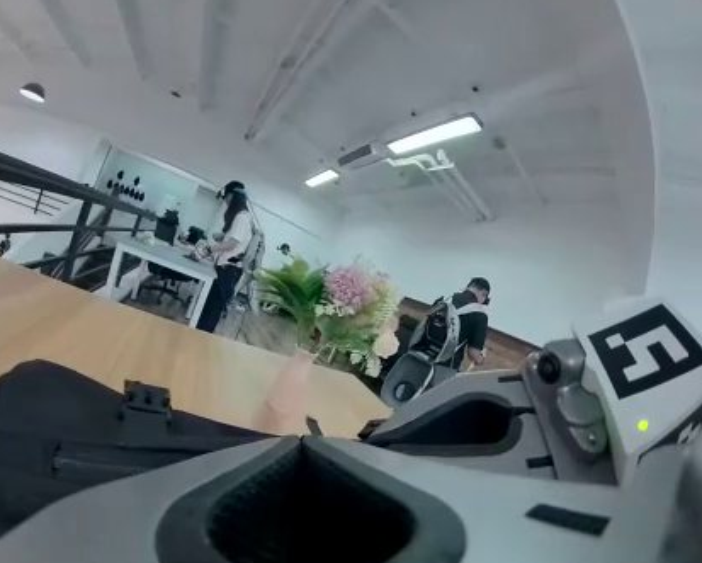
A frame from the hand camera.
Q1. Between the spot at pixel [369, 102] and the spot at pixel [232, 371], which is at greater depth?
A1. It would be the spot at pixel [369, 102].

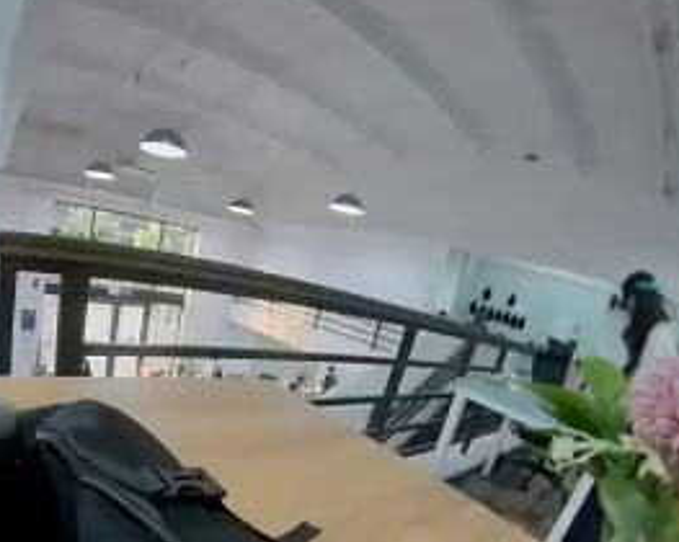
Q2. Between the spot at pixel [496, 187] and the spot at pixel [360, 65], which is at greater depth?
A2. It would be the spot at pixel [496, 187].

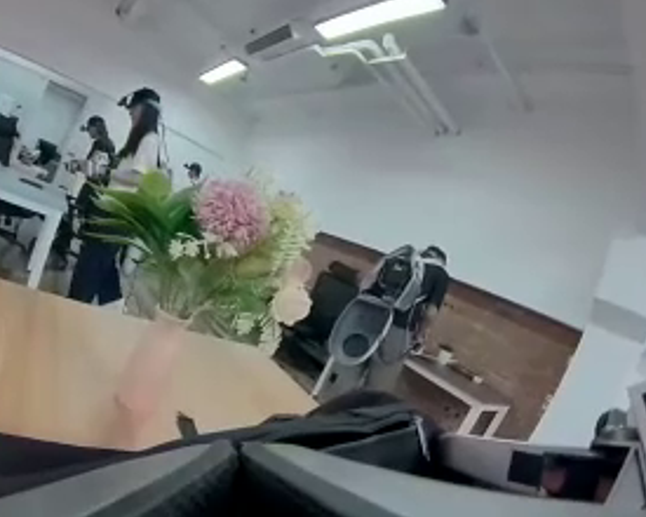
Q3. Between the spot at pixel [419, 165] and the spot at pixel [473, 294], which is at greater depth?
A3. It would be the spot at pixel [419, 165].

